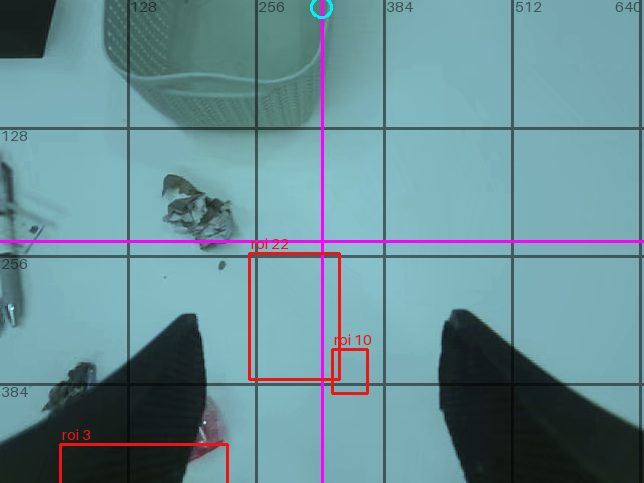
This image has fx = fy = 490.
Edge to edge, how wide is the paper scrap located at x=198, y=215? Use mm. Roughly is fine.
My estimate is 32 millimeters.
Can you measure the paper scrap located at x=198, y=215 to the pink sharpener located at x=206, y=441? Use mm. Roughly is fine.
Just about 155 millimeters.
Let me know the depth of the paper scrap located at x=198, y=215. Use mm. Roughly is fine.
Approximately 368 millimeters.
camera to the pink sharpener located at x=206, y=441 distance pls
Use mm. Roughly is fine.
It's about 321 millimeters away.
